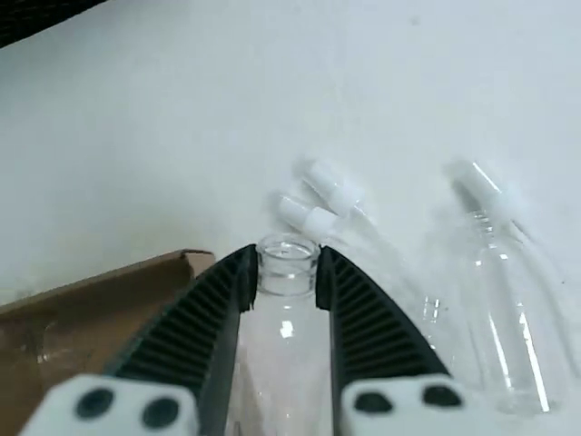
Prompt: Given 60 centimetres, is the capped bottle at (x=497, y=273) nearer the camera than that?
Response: Yes

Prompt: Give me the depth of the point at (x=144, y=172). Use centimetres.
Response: The depth is 32.3 centimetres.

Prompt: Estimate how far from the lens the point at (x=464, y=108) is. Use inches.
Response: The depth is 11.0 inches.

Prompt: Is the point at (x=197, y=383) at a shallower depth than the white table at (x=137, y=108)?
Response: Yes

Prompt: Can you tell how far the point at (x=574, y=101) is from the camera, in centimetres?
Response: Maybe 26.7 centimetres.

